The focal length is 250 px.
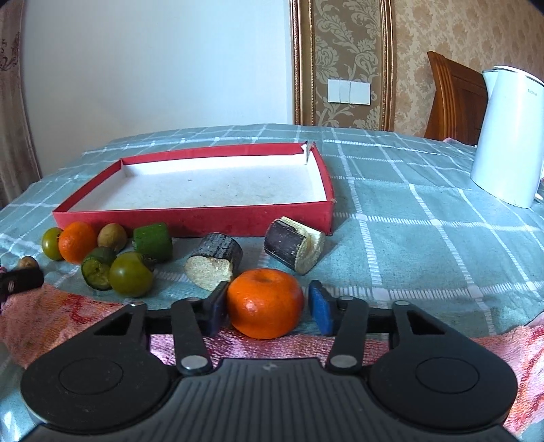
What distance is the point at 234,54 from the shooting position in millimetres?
779

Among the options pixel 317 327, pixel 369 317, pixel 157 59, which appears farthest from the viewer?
pixel 157 59

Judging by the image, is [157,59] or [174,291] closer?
[174,291]

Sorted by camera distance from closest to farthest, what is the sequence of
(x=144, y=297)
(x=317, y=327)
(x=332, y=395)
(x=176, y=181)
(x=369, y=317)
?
(x=332, y=395) < (x=369, y=317) < (x=317, y=327) < (x=144, y=297) < (x=176, y=181)

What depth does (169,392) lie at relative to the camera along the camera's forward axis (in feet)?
0.146

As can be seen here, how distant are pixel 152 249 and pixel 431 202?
31.7cm

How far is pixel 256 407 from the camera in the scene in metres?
0.042

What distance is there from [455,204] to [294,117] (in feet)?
2.263

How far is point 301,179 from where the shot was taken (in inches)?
13.06

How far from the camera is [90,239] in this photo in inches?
7.67

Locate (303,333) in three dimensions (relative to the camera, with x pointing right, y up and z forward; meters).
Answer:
(0.021, -0.064, 0.142)

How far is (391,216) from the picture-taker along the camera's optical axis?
0.254m

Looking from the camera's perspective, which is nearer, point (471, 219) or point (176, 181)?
point (471, 219)

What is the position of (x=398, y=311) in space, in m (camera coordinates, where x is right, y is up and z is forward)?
(0.047, -0.031, 0.079)

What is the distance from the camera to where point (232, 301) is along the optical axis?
13.1 cm

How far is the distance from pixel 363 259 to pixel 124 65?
3.469ft

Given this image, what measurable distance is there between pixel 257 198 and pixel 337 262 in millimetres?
132

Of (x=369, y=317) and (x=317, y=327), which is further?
(x=317, y=327)

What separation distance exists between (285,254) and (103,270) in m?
0.140

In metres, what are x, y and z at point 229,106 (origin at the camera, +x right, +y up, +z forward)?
(-0.147, 0.452, 0.882)

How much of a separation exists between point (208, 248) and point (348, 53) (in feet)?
3.023

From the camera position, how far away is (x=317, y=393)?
45 millimetres

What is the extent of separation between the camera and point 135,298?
0.164m
